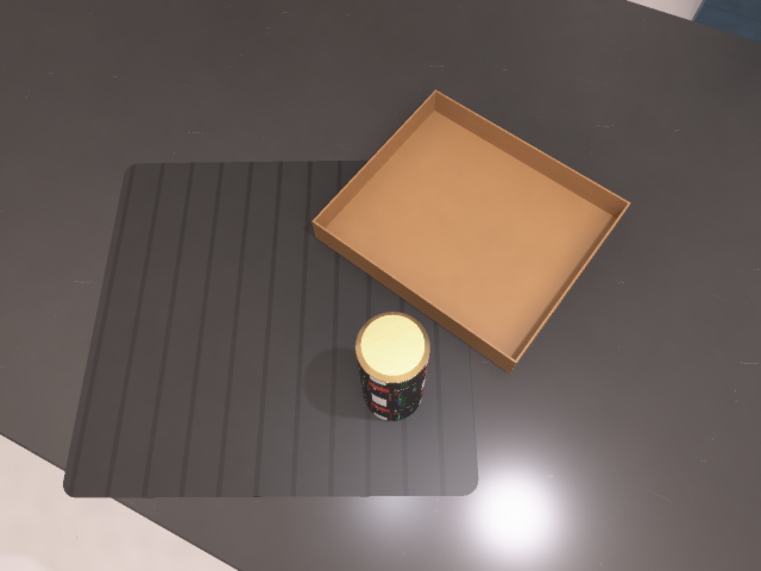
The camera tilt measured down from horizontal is 66°.
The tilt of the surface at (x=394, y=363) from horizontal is 0°.
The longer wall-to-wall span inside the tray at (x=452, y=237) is 229 mm.
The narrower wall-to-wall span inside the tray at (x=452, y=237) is 200 mm.
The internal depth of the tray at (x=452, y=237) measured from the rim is 30 mm.
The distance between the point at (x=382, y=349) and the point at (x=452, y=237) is 219 mm.
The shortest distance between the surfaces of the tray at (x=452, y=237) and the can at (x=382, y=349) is 53 mm.
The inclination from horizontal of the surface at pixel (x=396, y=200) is 0°.
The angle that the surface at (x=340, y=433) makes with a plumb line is 90°.
